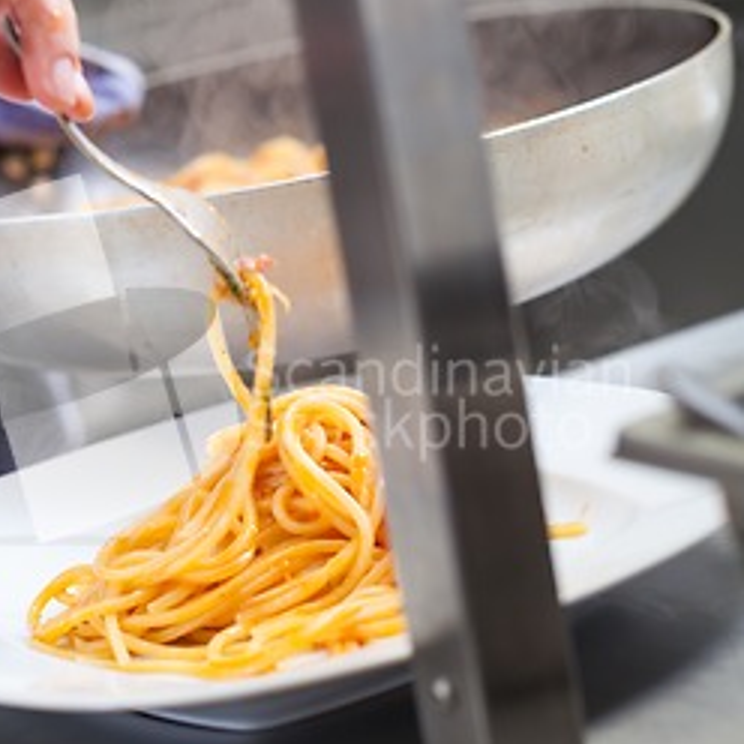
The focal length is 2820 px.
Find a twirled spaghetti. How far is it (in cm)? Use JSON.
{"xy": [247, 541], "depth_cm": 84.2}
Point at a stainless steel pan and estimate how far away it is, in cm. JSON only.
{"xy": [145, 283], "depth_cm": 94.5}
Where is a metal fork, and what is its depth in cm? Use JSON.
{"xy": [124, 175], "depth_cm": 82.5}
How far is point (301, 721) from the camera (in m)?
0.778
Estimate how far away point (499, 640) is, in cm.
69.9
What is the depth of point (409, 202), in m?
0.674
